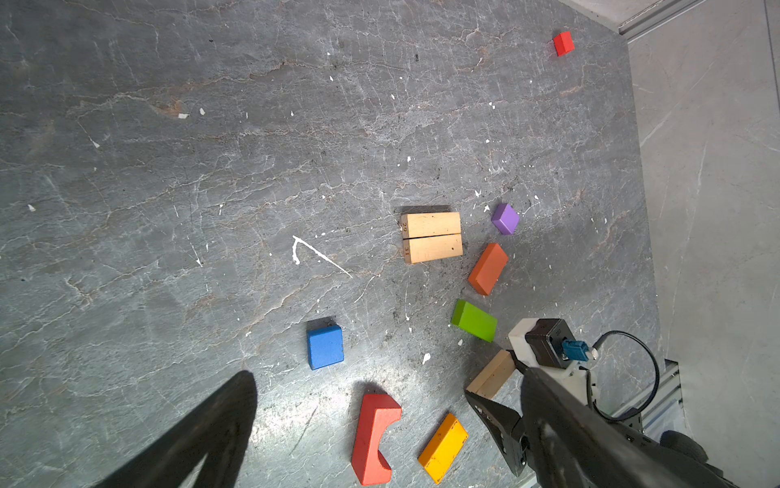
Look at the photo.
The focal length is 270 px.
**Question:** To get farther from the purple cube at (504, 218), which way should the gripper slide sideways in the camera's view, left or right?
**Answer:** left

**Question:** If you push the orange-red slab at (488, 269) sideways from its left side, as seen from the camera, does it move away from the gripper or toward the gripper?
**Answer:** away from the gripper

